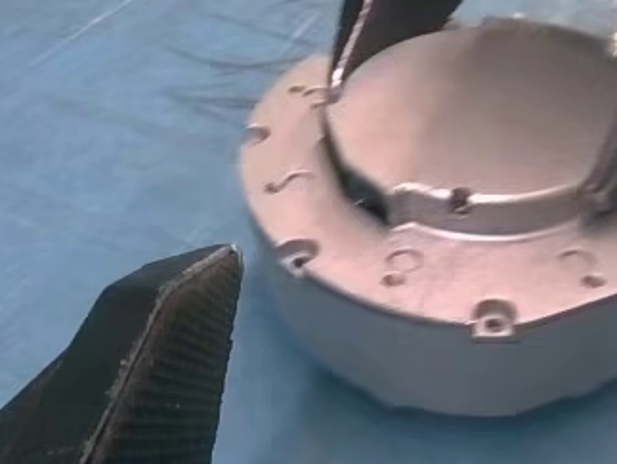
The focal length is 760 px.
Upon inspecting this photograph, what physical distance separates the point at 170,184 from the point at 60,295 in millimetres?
41

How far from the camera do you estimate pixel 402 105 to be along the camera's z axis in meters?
0.143

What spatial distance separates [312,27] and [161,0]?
61 mm

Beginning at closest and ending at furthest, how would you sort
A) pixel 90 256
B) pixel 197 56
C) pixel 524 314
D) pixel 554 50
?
pixel 524 314, pixel 554 50, pixel 90 256, pixel 197 56

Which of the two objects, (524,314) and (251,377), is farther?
(251,377)

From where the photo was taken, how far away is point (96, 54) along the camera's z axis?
25.5 centimetres

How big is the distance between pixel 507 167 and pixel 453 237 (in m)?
0.015

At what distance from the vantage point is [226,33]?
257mm

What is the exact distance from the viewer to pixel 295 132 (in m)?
0.152

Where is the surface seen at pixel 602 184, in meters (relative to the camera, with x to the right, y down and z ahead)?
(0.047, -0.008, 0.117)

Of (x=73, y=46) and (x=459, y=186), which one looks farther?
(x=73, y=46)

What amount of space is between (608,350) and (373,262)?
42 millimetres

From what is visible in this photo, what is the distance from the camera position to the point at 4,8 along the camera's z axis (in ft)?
0.936

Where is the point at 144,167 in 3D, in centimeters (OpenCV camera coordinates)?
(-4.3, -1.8, 20.9)

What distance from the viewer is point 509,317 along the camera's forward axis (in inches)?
4.57

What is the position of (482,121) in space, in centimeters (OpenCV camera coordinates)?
(3.2, -2.0, 13.6)

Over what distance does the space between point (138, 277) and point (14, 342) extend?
95 mm

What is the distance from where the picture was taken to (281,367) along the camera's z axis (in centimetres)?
15.5

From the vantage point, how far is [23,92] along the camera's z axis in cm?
24.3

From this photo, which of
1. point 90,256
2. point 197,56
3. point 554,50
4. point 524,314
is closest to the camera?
point 524,314

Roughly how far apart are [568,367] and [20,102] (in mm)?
185

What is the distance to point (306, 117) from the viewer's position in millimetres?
155

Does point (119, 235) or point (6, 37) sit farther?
point (6, 37)
